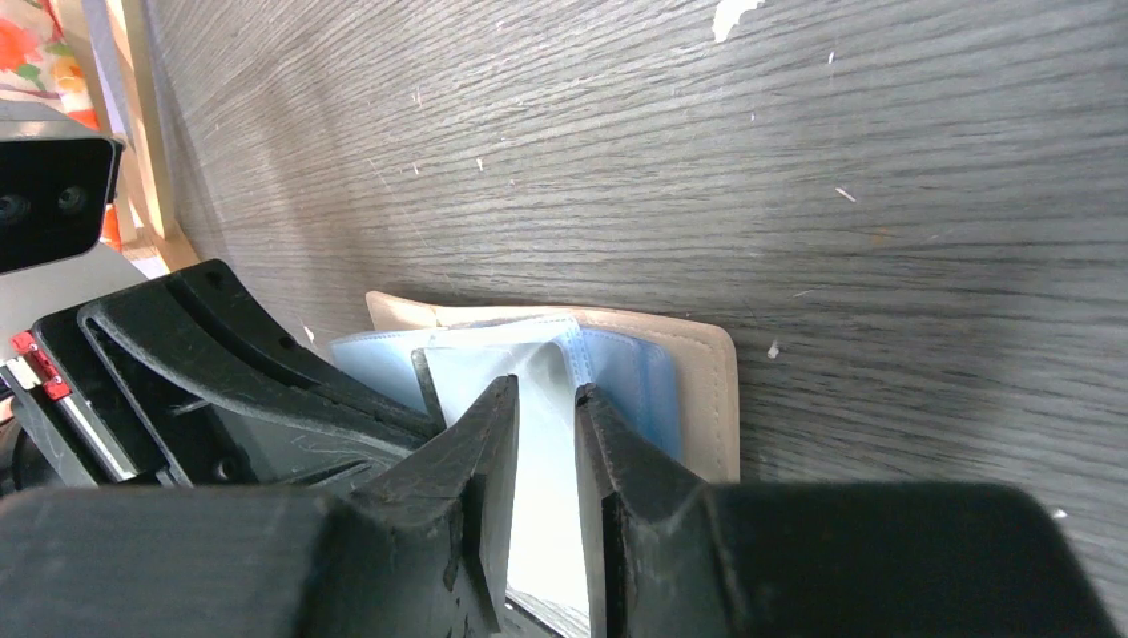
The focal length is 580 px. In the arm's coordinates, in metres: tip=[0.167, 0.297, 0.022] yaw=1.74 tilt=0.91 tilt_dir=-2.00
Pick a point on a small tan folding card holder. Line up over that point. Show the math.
Small tan folding card holder: pixel (695, 342)
Where the gripper would land: (558, 389)
Offset right in the image ≈ 0.037 m
Offset up in the image ≈ 0.024 m
Image right, in the arm's axes = (cos(yaw), sin(yaw)) = (cos(1.74), sin(1.74)) = (-0.168, 0.986)
Image up, in the arm's axes = (-sin(yaw), cos(yaw)) = (-0.986, -0.168)
Move = offset right · image right + offset up · image up = 0.037 · (-0.168, 0.986) + 0.024 · (-0.986, -0.168) = (-0.030, 0.032) m
New position = tip + move = (0.167, 0.297) + (-0.030, 0.032) = (0.137, 0.329) m
Length of the move = √((-0.030)² + 0.032²) = 0.044 m
Lined up to begin with (within 0.02 m)? 0.044 ≥ 0.02, so no
